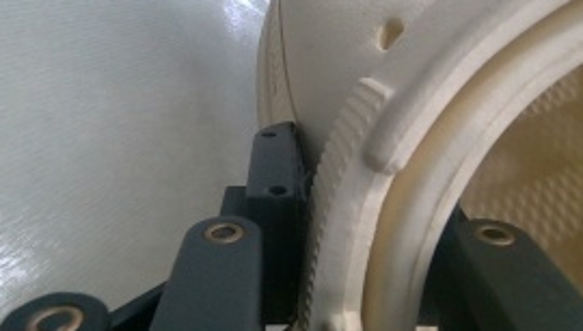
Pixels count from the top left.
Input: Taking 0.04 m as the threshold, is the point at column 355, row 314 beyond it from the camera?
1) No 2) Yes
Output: 2
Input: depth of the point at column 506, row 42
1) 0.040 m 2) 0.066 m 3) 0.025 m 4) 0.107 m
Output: 2
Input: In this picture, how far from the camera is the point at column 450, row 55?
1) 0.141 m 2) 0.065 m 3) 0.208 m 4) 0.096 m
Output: 2
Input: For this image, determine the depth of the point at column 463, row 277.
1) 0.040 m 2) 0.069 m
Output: 2
